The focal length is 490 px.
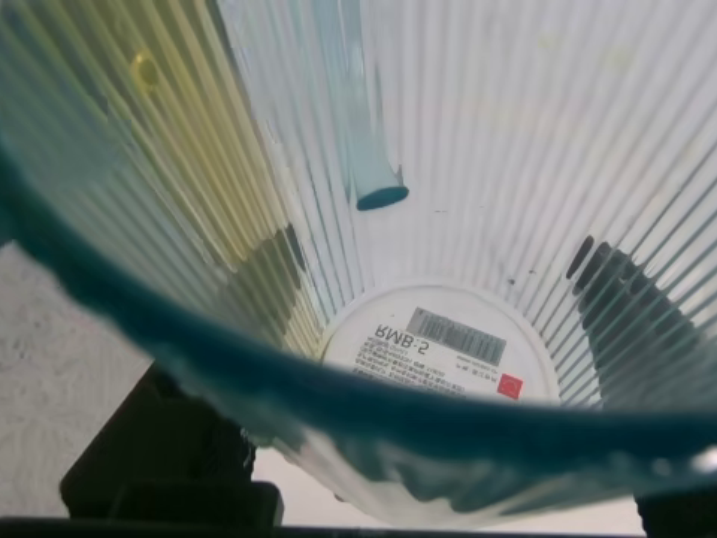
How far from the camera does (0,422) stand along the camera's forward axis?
8.94 inches

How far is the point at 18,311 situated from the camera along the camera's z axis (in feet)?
0.73

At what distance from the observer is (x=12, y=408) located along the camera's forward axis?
0.23 meters

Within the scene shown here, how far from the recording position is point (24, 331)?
22.7 cm

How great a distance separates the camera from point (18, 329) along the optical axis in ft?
0.73

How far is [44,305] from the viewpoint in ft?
0.77

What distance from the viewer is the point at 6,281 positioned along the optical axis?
0.21 m

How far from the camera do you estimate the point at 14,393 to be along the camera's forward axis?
0.23 metres
